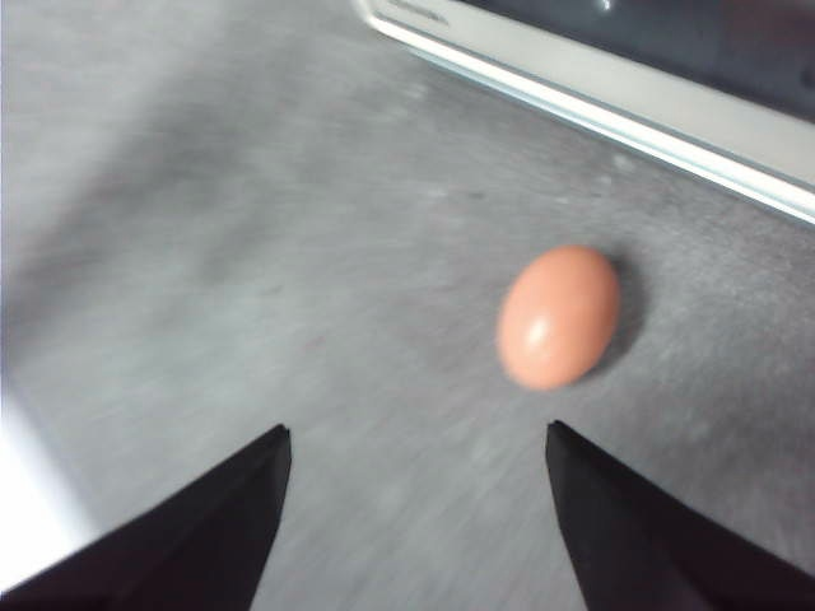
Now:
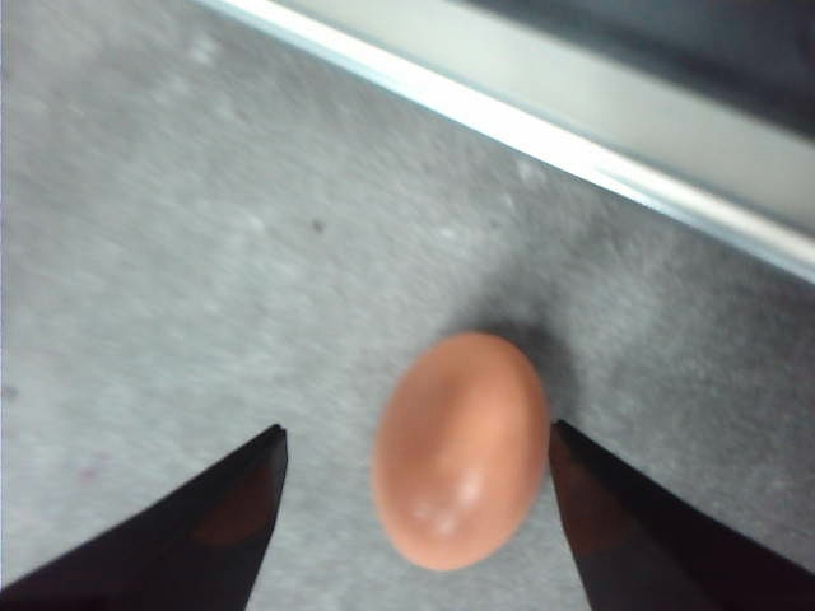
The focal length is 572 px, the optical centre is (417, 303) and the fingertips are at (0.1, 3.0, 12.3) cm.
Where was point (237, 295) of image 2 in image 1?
[421, 237]
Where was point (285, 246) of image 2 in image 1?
[456, 207]
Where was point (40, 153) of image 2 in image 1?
[311, 150]
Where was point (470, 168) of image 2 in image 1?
[583, 160]
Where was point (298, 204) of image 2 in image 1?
[467, 182]
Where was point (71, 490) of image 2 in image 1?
[304, 350]
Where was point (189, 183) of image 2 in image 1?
[399, 170]
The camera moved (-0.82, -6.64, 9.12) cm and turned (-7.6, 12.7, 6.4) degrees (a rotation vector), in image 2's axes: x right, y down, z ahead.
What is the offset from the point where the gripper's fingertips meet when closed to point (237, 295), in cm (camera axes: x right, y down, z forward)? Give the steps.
Match in image 1: (421, 237)
Lens distortion: small
Without the rotation = (421, 237) rotated by (7.6, -12.7, -6.4) degrees = (279, 163)
Disparity in y = 163 - 295 = -132 px
Pixels from centre = 163 - 303 = -140 px
Depth = (focal length * move down - pixels from centre * move ahead) / disparity = (572 * (-6.64) - (-140) * 9.12) / (-132) = (-3798.08 - (-1276.8)) / (-132) = -2521.28 / (-132) = 19.1 cm
Right of the camera = (x - centre x) * depth / focal length = (237 - 417) * 19.1 / 572 = -6.0 cm
Down from the camera = (y - centre y) * depth / focal length = (295 - 303) * 19.1 / 572 = -0.3 cm
Offset = (right, down, depth) - fingertips = (-6.0, -0.3, 19.1) - (0.1, 3.0, 12.3) = (-6.1, -3.3, 6.8) cm
Is that point where the fingertips would close? no
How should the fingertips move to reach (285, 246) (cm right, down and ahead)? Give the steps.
Match in image 1: (456, 207)
Lens distortion: small
Without the rotation = (456, 207) rotated by (7.6, -12.7, -6.4) degrees = (312, 128)
Disparity in y = 128 - 246 = -118 px
Pixels from centre = 128 - 303 = -175 px
Depth = (focal length * move down - pixels from centre * move ahead) / disparity = (572 * (-6.64) - (-175) * 9.12) / (-118) = (-3798.08 - (-1596)) / (-118) = -2202.08 / (-118) = 18.7 cm
Right of the camera = (x - centre x) * depth / focal length = (285 - 417) * 18.7 / 572 = -4.3 cm
Down from the camera = (y - centre y) * depth / focal length = (246 - 303) * 18.7 / 572 = -1.9 cm
Offset = (right, down, depth) - fingertips = (-4.3, -1.9, 18.7) - (0.1, 3.0, 12.3) = (-4.4, -4.9, 6.4) cm
Is that point where the fingertips would close? no
